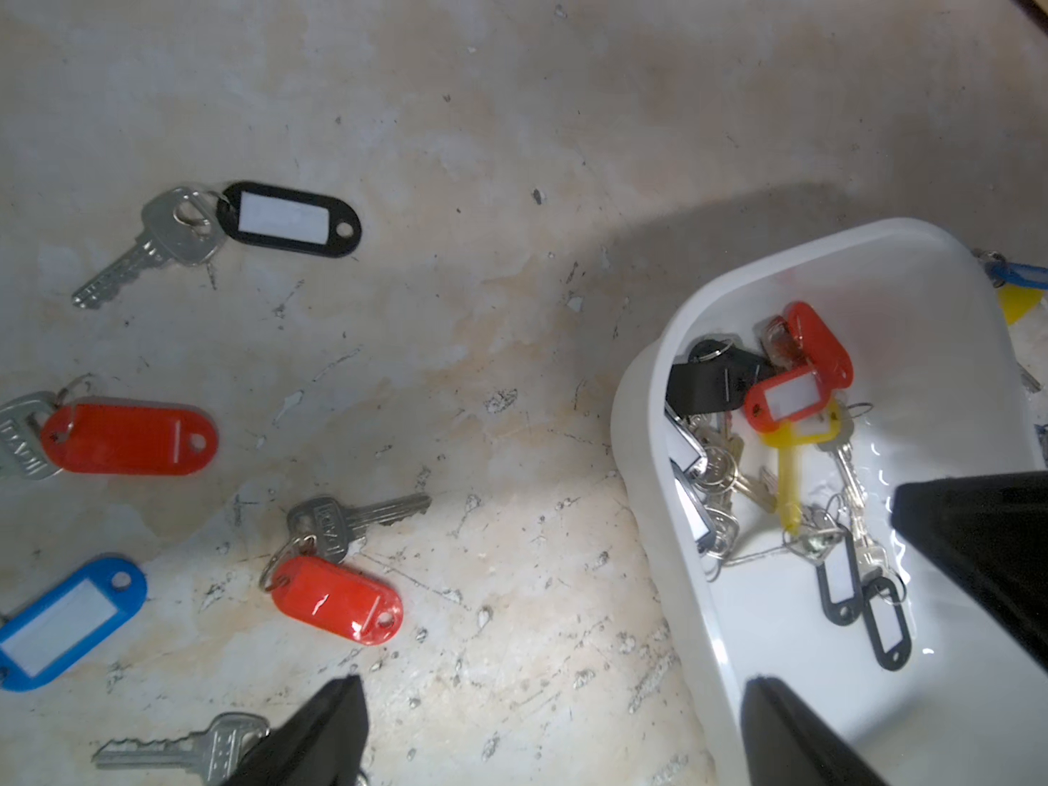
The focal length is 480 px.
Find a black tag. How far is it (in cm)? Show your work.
Pixel: (307, 221)
Opposite edges: (283, 249), (294, 190)
Size in pixels = √((294 − 283)² + (249 − 190)²) = 60 px
Actual size ≈ 2.2 cm
Depth = focal length × actual size ÷ size in pixels = 480 × 2.2 ÷ 60 = 17.6 cm
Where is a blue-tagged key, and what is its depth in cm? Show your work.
Pixel: (97, 599)
Opposite edges: (44, 596), (86, 653)
Size in pixels = √((86 − 44)² + (653 − 596)²) = 71 px
Actual size ≈ 2.2 cm
Depth = focal length × actual size ÷ size in pixels = 480 × 2.2 ÷ 71 = 14.9 cm
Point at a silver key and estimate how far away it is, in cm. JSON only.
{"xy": [168, 242], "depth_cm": 17.1}
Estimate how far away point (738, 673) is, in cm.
22.3
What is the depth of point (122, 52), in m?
0.170
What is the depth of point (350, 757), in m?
0.088
